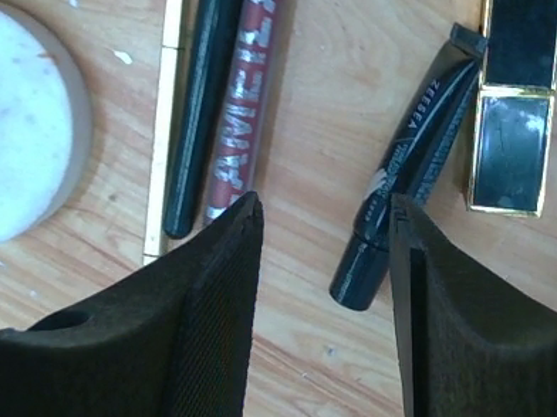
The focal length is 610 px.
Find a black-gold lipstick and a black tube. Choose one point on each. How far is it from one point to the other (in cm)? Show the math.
Black-gold lipstick: at (513, 98), depth ≈ 17.9 cm
Black tube: at (412, 155), depth ≈ 18.6 cm
Offset across the image ≈ 3.3 cm
Depth offset = 18.6 - 17.9 = 0.7 cm
Total distance = √(offset across the image² + depth offset²) = √(3.3² + 0.7²) = 3.4 cm
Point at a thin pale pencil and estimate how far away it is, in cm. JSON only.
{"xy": [168, 91], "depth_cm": 20.6}
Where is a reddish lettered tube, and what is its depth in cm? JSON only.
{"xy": [239, 98], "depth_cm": 19.6}
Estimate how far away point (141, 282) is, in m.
0.091
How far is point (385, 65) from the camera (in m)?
0.203
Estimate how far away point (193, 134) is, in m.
0.202
